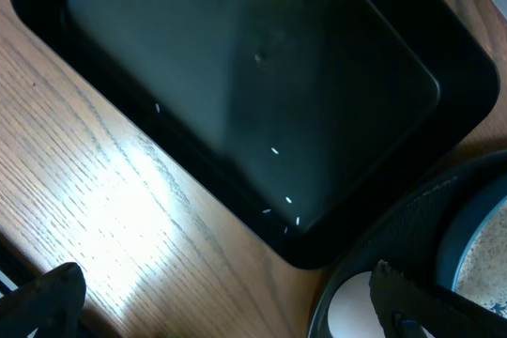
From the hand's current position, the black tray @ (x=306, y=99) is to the right.
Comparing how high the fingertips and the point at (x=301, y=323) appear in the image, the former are higher.
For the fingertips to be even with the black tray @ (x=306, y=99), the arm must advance 160 millimeters.
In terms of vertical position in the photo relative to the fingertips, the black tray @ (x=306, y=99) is further up.
